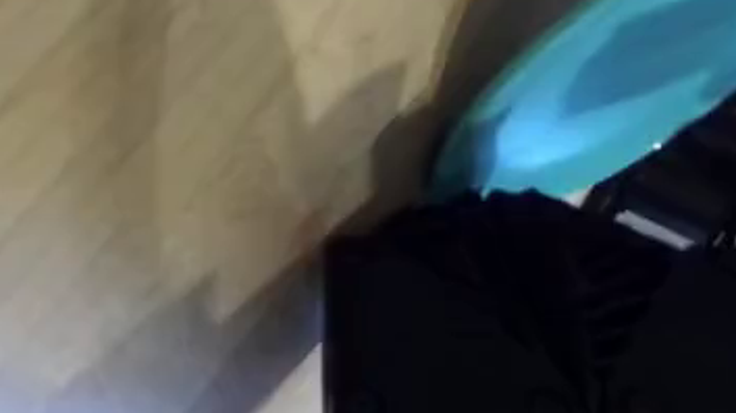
The extra depth of point column 450, row 127 over point column 198, row 167 is 6.6cm.
From the lens, point column 217, row 297 is about 12.3cm away.
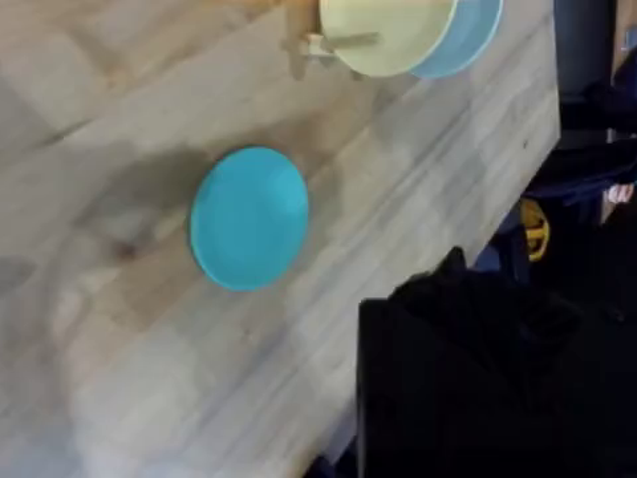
The extra depth of point column 297, row 65 over point column 551, row 393 is 27.4cm.
From the lens, point column 5, row 157 is about 26.8cm away.
